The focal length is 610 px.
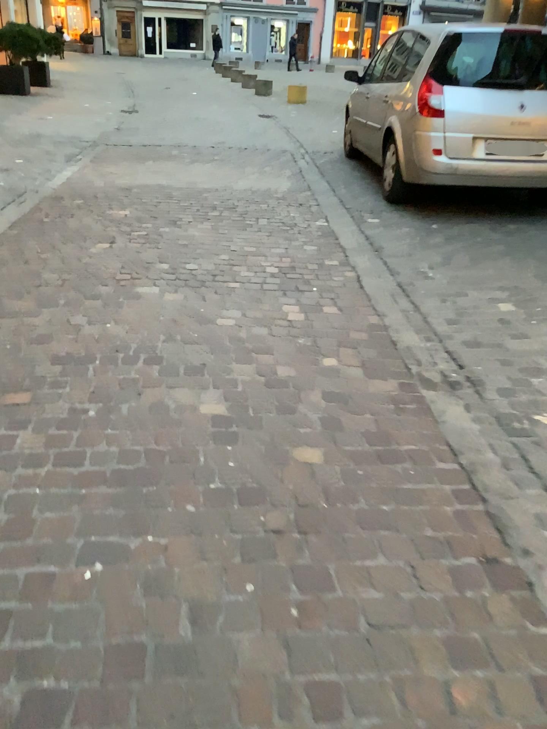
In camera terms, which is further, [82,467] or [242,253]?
[242,253]

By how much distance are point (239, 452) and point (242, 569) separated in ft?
1.81

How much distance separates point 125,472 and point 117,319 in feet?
4.31

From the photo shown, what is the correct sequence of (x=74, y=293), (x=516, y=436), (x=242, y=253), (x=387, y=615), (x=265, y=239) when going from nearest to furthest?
(x=387, y=615) < (x=516, y=436) < (x=74, y=293) < (x=242, y=253) < (x=265, y=239)

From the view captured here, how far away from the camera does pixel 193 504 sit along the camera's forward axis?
189cm

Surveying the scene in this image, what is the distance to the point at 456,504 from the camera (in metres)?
1.96

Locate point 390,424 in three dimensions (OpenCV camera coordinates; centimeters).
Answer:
(46, 26, 237)

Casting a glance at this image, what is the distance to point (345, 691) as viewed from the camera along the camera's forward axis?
4.43 ft

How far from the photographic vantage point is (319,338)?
304 cm

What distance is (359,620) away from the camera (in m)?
1.52

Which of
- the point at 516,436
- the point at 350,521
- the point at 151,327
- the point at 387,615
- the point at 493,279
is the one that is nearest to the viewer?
the point at 387,615

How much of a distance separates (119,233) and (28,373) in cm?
217

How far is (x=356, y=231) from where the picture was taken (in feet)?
15.9

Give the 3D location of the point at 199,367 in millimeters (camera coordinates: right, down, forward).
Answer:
(-326, 48, 2711)

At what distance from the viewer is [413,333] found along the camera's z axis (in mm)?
3152

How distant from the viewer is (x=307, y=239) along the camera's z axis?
4586mm

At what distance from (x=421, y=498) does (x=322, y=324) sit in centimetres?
139

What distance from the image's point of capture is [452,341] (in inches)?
121

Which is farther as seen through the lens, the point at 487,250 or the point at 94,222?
the point at 94,222

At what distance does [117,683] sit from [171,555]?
39 centimetres

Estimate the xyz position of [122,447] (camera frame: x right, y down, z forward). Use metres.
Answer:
(-0.53, 0.32, 2.16)

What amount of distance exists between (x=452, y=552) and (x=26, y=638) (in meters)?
1.16

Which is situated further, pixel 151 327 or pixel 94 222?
pixel 94 222
